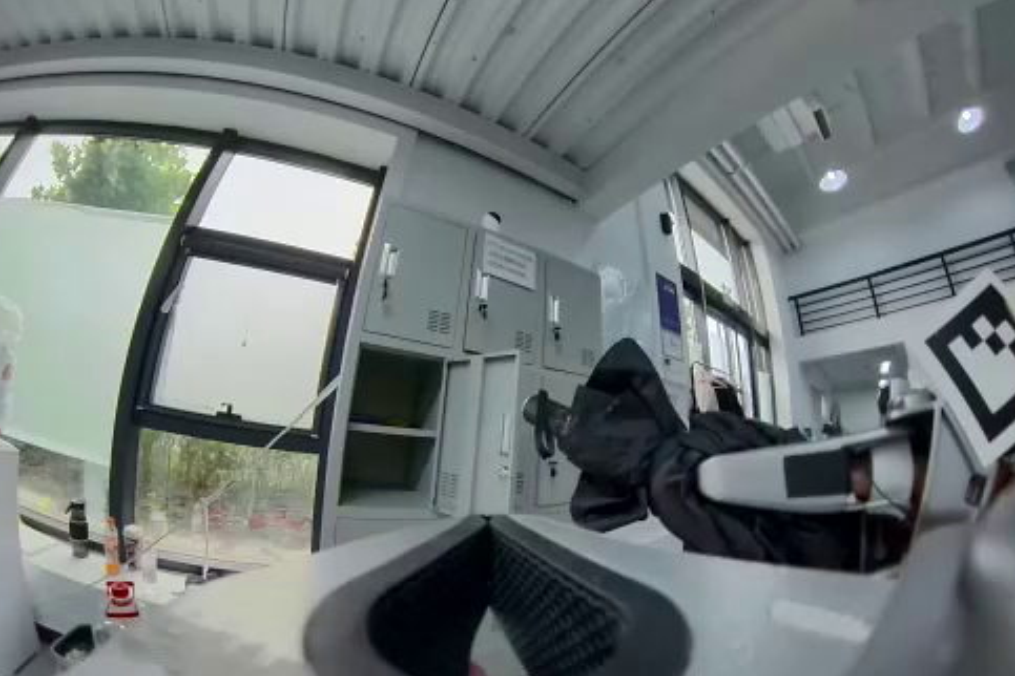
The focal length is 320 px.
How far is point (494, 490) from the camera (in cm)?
68.4
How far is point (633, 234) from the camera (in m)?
2.141
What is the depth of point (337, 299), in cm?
145.6
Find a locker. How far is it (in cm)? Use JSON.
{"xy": [421, 250], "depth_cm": 92.1}
